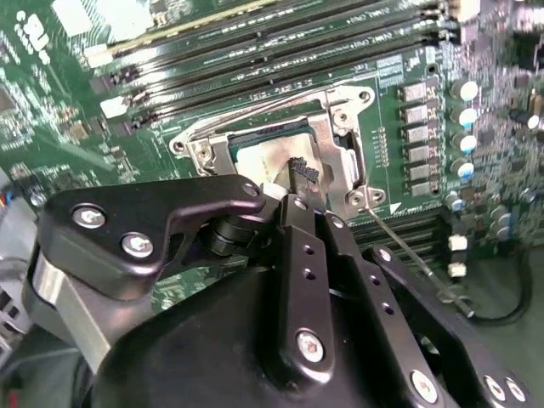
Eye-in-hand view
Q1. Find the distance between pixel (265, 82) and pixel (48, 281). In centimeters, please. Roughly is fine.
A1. 12

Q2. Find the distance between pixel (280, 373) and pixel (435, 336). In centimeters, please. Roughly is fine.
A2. 6

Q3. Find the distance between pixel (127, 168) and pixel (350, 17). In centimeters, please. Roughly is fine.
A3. 13

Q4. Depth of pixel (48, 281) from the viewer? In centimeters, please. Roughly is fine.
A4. 7

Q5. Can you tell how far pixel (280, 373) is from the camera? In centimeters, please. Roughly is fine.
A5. 6

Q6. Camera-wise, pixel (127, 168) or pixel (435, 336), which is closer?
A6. pixel (435, 336)

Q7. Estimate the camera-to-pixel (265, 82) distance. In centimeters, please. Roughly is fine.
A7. 15

